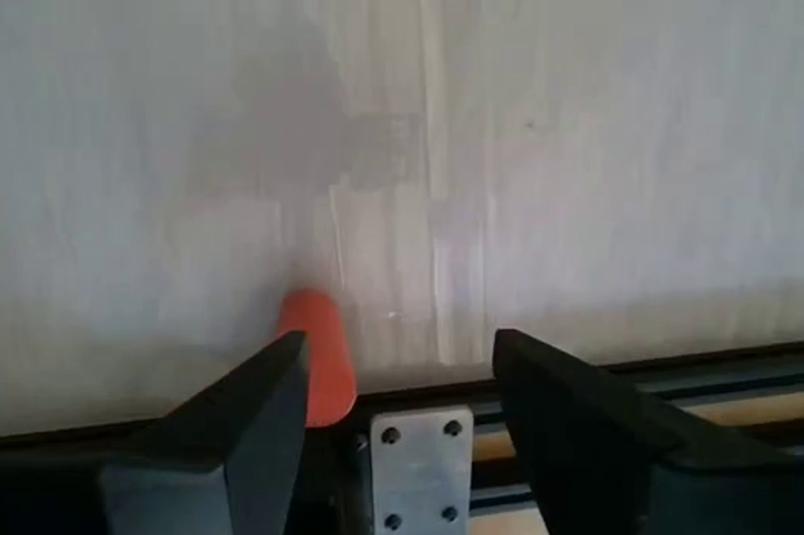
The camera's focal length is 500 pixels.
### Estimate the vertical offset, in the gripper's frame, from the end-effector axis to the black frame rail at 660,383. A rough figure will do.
down 82 mm

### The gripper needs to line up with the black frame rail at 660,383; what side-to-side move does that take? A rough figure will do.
right 147 mm

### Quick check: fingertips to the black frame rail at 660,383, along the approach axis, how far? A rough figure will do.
about 120 mm

